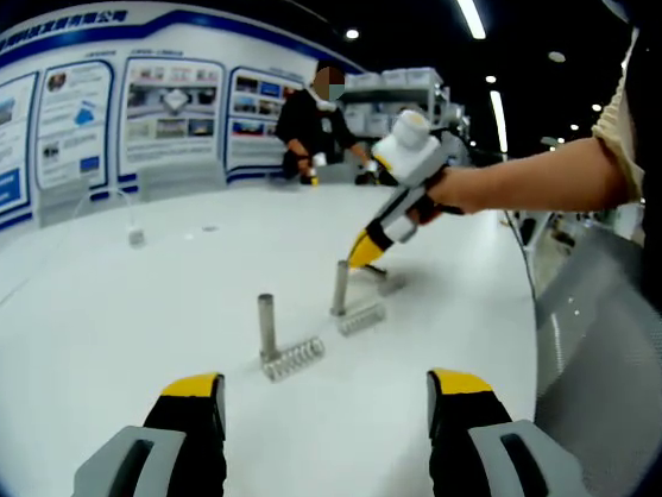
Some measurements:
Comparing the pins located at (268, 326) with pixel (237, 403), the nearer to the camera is pixel (237, 403).
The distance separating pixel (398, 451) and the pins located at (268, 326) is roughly 128 millimetres.
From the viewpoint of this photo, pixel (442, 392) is 83 millimetres away.
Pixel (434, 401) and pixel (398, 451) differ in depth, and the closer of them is pixel (434, 401).
